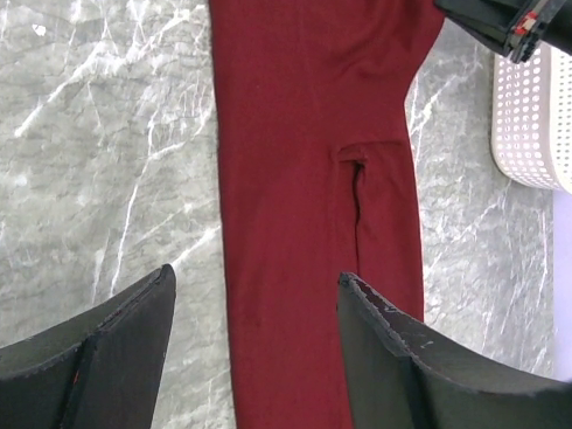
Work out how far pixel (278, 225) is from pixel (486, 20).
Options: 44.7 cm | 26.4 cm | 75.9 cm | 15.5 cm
26.4 cm
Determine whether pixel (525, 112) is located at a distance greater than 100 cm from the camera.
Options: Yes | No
No
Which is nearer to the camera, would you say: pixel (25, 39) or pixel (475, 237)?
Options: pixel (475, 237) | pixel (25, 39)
pixel (25, 39)
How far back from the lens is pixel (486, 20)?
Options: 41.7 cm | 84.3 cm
41.7 cm
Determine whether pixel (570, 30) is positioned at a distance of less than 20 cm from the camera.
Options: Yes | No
No
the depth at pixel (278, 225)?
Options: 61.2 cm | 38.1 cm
38.1 cm
